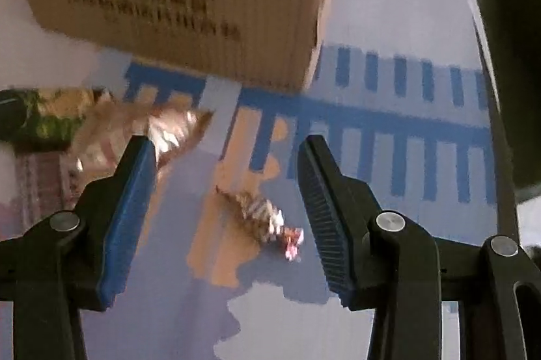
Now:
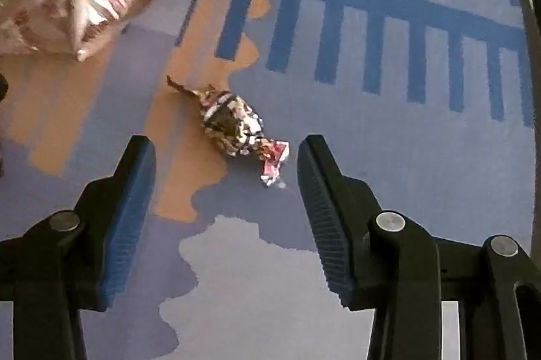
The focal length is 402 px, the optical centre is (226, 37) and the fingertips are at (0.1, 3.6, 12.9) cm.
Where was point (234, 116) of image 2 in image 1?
[265, 213]
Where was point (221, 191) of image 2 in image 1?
[256, 265]
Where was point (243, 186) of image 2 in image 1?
[272, 261]
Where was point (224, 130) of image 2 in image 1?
[258, 224]
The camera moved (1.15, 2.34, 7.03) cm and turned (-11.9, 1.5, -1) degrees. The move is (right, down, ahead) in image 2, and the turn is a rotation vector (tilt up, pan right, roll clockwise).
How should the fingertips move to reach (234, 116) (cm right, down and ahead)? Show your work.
Same point in image 1: (265, 213)
Lens distortion: too large to triangulate
Depth by eye ≈ 15.2 cm
Right of the camera = (x - centre x) × depth / focal length = (234 - 226) × 15.2 / 402 = 0.3 cm
Down from the camera = (y - centre y) × depth / focal length = (116 - 37) × 15.2 / 402 = 3.0 cm
Offset = (right, down, depth) - fingertips = (0.3, 3.0, 15.2) - (0.1, 3.6, 12.9) = (0.2, -0.6, 2.3) cm
Between the fingers? no
